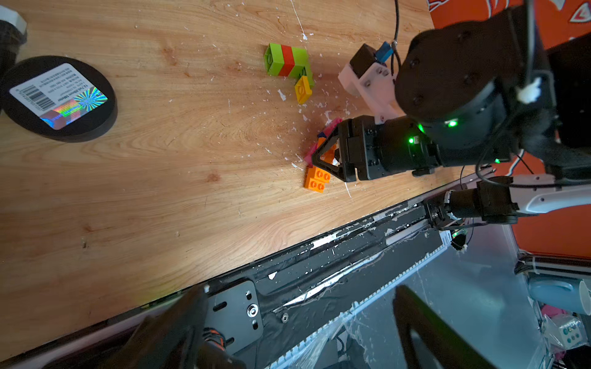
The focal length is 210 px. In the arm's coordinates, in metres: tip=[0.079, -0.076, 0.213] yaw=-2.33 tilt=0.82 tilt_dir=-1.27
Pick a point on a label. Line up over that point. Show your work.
Label: pixel (58, 95)
Spot straight below the gripper: (227, 253)
Error right in the picture ≈ -0.175 m
Error up in the picture ≈ 0.150 m
Picture right, in the arm's axes = (cos(yaw), sin(yaw)) = (cos(-2.33), sin(-2.33)) = (-0.688, -0.725)
Picture up, in the arm's axes = (-sin(yaw), cos(yaw)) = (0.725, -0.688)
Move = error right × picture right + error up × picture up = -0.175 × (-0.688, -0.725) + 0.150 × (0.725, -0.688) = (0.229, 0.024) m
Goal = tip + move = (0.079, -0.076) + (0.229, 0.024) = (0.308, -0.052) m
Distance to move = √(0.229² + 0.024²) = 0.230 m
Lined up before the move (within 0.02 m)? 0.230 ≥ 0.02, so no
